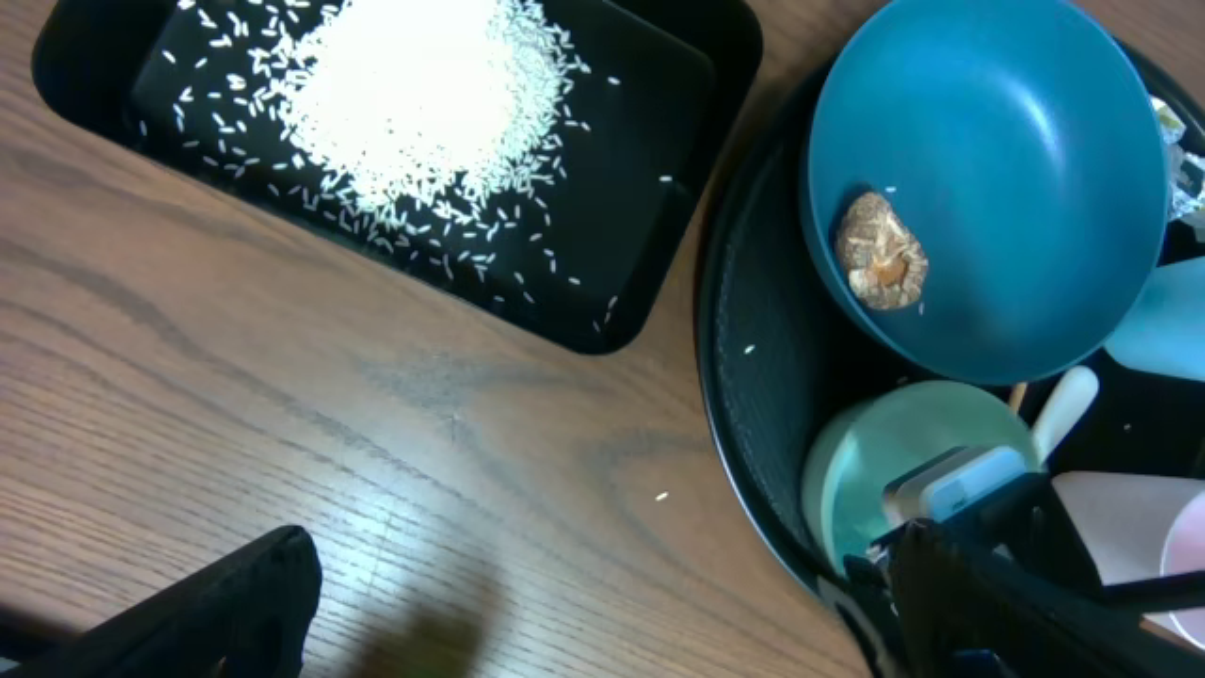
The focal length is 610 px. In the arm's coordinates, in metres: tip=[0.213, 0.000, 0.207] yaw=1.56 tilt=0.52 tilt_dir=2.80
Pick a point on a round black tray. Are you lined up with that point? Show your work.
Round black tray: at (793, 366)
Going straight down, the gripper lands at: (526, 418)
Gap right in the image ≈ 0.141 m
Gap up in the image ≈ 0.028 m
Image right, in the arm's axes = (cos(yaw), sin(yaw)) = (cos(1.56), sin(1.56)) = (0.011, 1.000)
Image up, in the arm's axes = (-sin(yaw), cos(yaw)) = (-1.000, 0.011)
Move = gap right × image right + gap up × image up = 0.141 × (0.011, 1.000) + 0.028 × (-1.000, 0.011) = (-0.026, 0.141) m
Target = tip + move = (0.213, 0.000) + (-0.026, 0.141) = (0.187, 0.141) m
Length of the move = √((-0.026)² + 0.141²) = 0.143 m
Lined up (within 0.02 m)? 0.143 ≥ 0.02, so no
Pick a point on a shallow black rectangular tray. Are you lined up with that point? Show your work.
Shallow black rectangular tray: at (680, 55)
Going straight down, the gripper lands at: (526, 418)
Gap right in the image ≈ 0.078 m
Gap up in the image ≈ 0.192 m
Image right, in the arm's axes = (cos(yaw), sin(yaw)) = (cos(1.56), sin(1.56)) = (0.011, 1.000)
Image up, in the arm's axes = (-sin(yaw), cos(yaw)) = (-1.000, 0.011)
Move = gap right × image right + gap up × image up = 0.078 × (0.011, 1.000) + 0.192 × (-1.000, 0.011) = (-0.191, 0.080) m
Target = tip + move = (0.213, 0.000) + (-0.191, 0.080) = (0.022, 0.080) m
Length of the move = √((-0.191)² + 0.080²) = 0.207 m
Lined up (within 0.02 m)? 0.207 ≥ 0.02, so no
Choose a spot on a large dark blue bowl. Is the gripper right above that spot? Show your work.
Large dark blue bowl: at (985, 113)
Going straight down, the gripper lands at: (526, 418)
Gap right in the image ≈ 0.255 m
Gap up in the image ≈ 0.171 m
Image right, in the arm's axes = (cos(yaw), sin(yaw)) = (cos(1.56), sin(1.56)) = (0.011, 1.000)
Image up, in the arm's axes = (-sin(yaw), cos(yaw)) = (-1.000, 0.011)
Move = gap right × image right + gap up × image up = 0.255 × (0.011, 1.000) + 0.171 × (-1.000, 0.011) = (-0.168, 0.257) m
Target = tip + move = (0.213, 0.000) + (-0.168, 0.257) = (0.045, 0.257) m
Length of the move = √((-0.168)² + 0.257²) = 0.307 m
Lined up (within 0.02 m)? 0.307 ≥ 0.02, so no
